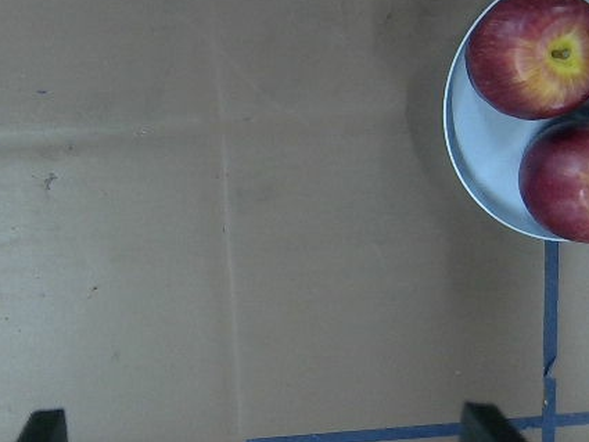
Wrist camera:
Q1. If I slice the image with a vertical cut through the gripper, which piece, right or left, would not contain the apple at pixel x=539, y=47?
1. right
2. left
A1. 2. left

Q2. To move the apple farther from the middle of the picture, which way would it have to go, left or right?
1. left
2. right
A2. 2. right

